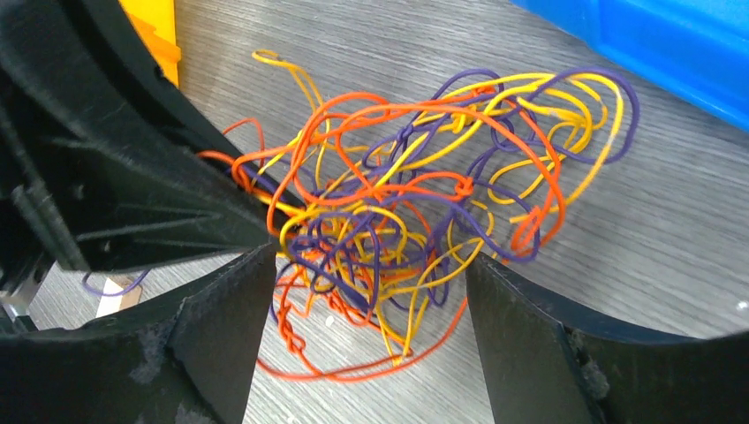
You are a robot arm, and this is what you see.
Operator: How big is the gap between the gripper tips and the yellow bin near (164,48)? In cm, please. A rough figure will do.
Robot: ~25 cm
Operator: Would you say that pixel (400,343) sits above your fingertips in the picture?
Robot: no
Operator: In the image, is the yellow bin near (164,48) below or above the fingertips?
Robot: above
